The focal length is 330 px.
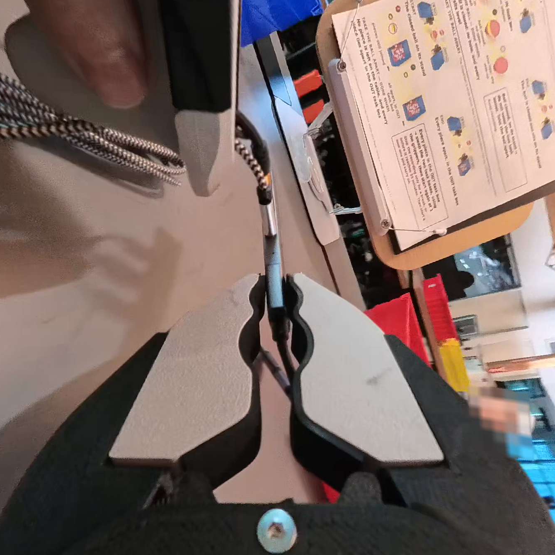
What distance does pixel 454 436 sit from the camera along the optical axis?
66 mm

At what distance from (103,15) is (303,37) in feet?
7.371

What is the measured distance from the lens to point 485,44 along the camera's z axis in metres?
0.435

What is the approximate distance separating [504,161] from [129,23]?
0.517m

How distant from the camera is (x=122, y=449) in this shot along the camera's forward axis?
63mm

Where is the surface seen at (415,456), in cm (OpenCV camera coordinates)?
(2.7, 3.5, 6.2)

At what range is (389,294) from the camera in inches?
78.83

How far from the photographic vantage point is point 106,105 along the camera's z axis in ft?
0.332

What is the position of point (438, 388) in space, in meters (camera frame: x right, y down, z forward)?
(0.038, 0.027, 0.077)

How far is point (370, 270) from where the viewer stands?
2.069 m

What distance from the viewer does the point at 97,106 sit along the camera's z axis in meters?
0.102

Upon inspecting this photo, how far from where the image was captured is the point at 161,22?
0.265ft

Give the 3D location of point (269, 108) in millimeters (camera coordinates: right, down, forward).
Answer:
(-11, -229, 477)

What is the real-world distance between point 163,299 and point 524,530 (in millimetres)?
180

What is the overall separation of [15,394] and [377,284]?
2.104m

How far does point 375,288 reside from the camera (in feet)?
6.957

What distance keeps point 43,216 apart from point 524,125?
1.832ft
